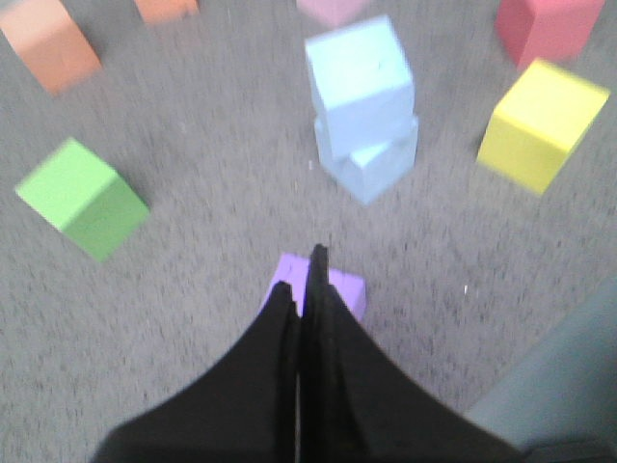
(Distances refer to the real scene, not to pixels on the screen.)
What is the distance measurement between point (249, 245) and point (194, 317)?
0.238 ft

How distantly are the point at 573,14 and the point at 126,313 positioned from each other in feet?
1.463

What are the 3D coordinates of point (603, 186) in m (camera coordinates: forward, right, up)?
(0.387, 0.239, 0.019)

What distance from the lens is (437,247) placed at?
1.245 ft

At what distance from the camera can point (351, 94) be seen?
0.309 m

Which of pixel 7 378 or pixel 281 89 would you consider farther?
pixel 281 89

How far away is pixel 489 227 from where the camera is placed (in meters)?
0.382

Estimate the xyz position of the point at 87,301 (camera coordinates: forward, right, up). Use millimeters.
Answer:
(392, -183, -75)

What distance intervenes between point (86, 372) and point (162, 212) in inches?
5.57

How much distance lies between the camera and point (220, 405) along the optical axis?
65 millimetres

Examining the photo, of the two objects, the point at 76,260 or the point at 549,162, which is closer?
the point at 549,162

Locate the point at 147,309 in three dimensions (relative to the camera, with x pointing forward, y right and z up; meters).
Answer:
(0.382, -0.130, -0.080)

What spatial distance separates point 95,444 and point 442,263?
28.5cm

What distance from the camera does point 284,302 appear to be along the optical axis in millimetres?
111

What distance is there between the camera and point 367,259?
0.381m

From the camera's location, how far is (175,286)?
388mm

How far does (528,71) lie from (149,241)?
34.0 cm

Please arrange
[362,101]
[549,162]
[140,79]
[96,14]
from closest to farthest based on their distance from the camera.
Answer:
1. [362,101]
2. [549,162]
3. [140,79]
4. [96,14]

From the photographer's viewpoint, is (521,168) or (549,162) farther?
(521,168)

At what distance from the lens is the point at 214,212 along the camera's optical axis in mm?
419

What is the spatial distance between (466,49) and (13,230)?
46.3cm

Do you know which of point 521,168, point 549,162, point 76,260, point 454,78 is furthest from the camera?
point 454,78

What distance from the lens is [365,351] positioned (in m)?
0.087
